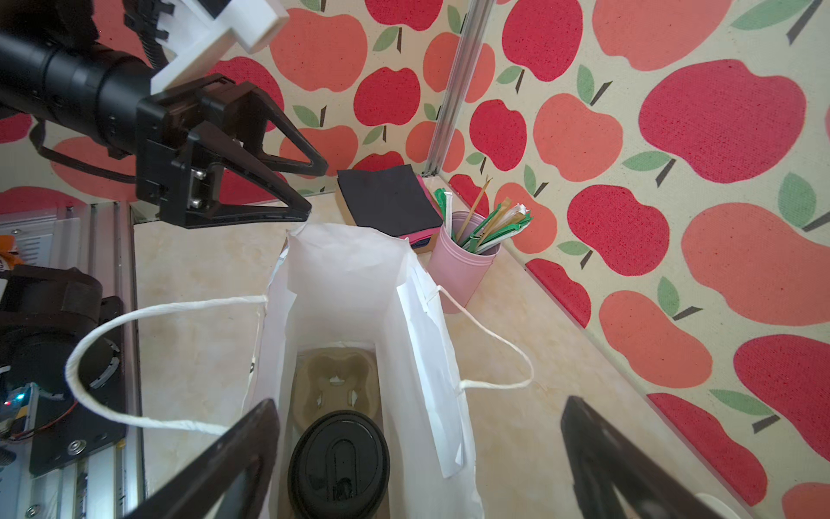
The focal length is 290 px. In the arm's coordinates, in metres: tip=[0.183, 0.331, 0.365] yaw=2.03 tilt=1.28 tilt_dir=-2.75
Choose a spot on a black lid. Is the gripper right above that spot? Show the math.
Black lid: pixel (338, 469)
Spot straight below the gripper: (354, 507)
Gap right in the picture ≈ -0.017 m
Gap up in the picture ≈ 0.024 m
Picture right, in the arm's axes = (cos(yaw), sin(yaw)) = (cos(2.03), sin(2.03)) = (-0.443, 0.896)
Picture up, in the arm's axes = (-sin(yaw), cos(yaw)) = (-0.896, -0.443)
Move = gap right × picture right + gap up × picture up = -0.017 × (-0.443, 0.896) + 0.024 × (-0.896, -0.443) = (-0.014, -0.026) m
Target = tip + move = (0.183, 0.331) + (-0.014, -0.026) = (0.169, 0.305) m
Length of the move = √((-0.014)² + (-0.026)²) = 0.030 m
Lined up (within 0.02 m)? 0.030 ≥ 0.02, so no
